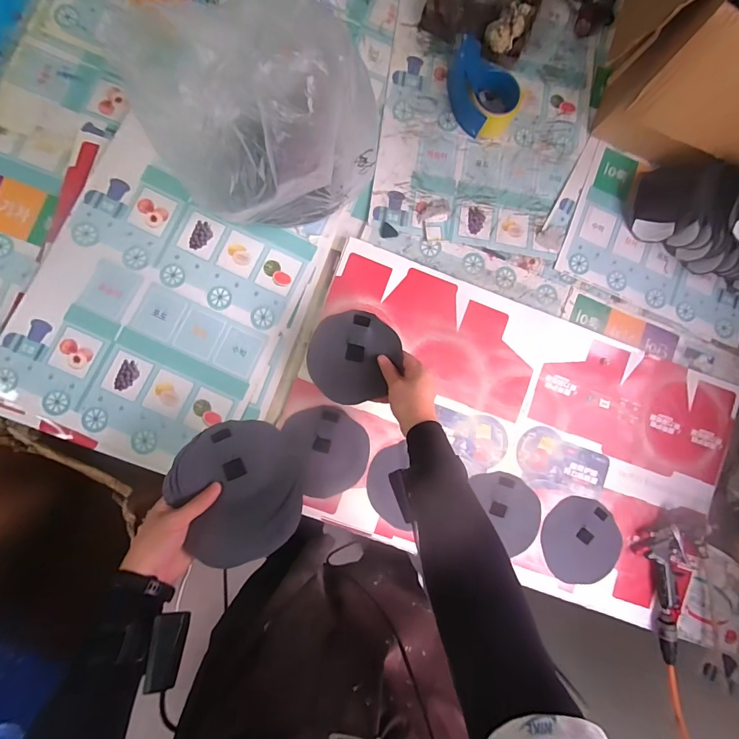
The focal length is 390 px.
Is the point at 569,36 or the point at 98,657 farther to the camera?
the point at 569,36

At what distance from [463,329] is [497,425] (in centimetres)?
17.9

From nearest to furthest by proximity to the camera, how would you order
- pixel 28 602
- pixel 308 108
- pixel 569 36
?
pixel 308 108
pixel 569 36
pixel 28 602

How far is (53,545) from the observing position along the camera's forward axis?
1.120 metres

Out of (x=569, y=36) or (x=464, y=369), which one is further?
(x=569, y=36)

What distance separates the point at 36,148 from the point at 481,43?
2.627 feet

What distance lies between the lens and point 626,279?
2.417 feet

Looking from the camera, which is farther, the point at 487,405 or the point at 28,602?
the point at 28,602

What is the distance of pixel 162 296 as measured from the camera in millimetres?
639

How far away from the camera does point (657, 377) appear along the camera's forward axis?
737mm

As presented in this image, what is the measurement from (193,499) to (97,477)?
0.414 m

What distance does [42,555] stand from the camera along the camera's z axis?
3.606ft

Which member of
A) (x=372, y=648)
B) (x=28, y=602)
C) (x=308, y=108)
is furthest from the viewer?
(x=28, y=602)

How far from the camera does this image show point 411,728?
38.0 cm

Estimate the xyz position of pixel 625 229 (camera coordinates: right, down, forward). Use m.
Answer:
(0.490, -0.267, 0.739)

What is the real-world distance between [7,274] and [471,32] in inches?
35.64

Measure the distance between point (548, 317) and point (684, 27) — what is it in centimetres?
43.3

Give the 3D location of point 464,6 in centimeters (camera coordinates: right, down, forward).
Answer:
(17.0, -64.9, 69.2)

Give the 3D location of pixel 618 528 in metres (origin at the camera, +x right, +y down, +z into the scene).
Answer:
(0.451, 0.289, 0.700)

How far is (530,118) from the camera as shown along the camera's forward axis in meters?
0.741

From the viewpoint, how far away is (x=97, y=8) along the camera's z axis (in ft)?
2.207

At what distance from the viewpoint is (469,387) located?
68.3 cm

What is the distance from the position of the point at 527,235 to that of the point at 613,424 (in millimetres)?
384
